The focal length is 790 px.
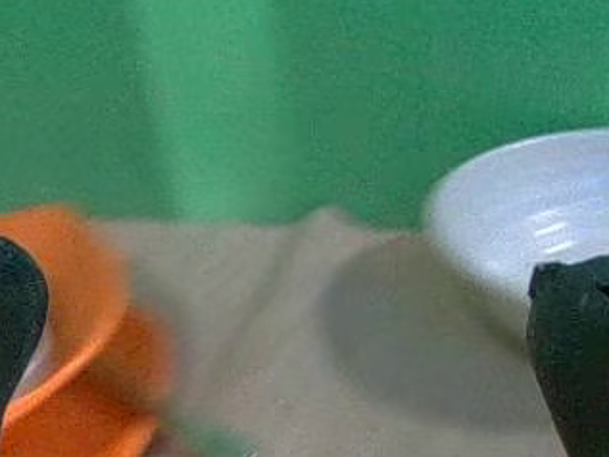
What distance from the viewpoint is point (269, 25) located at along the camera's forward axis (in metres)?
0.435

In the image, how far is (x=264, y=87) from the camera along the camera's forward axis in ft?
1.487

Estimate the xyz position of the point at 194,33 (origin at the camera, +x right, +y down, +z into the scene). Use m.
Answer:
(-0.064, -0.113, 0.449)

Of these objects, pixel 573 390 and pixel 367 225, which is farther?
pixel 367 225

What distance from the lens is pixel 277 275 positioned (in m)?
0.445

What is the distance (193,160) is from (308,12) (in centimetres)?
12.3

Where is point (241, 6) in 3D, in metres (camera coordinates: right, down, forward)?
(-0.036, -0.124, 0.434)

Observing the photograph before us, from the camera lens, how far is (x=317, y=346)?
0.386 metres

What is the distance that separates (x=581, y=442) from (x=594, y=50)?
343mm

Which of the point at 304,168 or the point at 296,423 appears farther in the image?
the point at 304,168

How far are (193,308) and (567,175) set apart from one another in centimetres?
20.5

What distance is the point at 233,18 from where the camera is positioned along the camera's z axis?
1.438 feet

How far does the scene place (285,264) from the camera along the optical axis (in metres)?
0.454

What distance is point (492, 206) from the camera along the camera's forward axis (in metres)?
0.399

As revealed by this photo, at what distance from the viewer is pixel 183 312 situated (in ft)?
1.392

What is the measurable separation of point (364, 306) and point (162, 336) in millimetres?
105

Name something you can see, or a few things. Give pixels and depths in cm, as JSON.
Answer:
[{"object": "utensil handle", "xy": [208, 442], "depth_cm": 33.4}]

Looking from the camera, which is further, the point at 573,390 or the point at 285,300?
the point at 285,300
